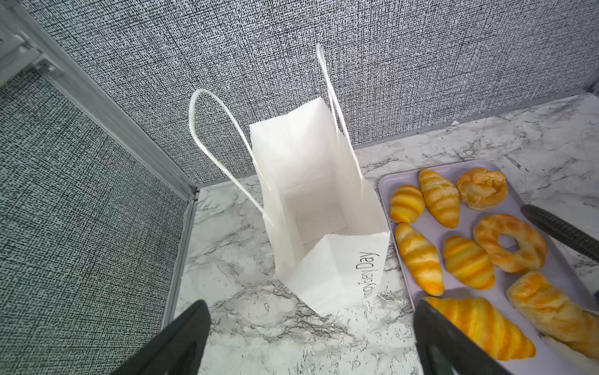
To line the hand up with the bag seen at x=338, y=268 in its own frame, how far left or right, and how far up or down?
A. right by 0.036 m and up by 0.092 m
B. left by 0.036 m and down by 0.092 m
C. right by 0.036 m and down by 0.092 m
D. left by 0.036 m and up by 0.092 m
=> C
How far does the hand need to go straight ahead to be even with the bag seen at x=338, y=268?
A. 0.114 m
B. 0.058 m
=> A
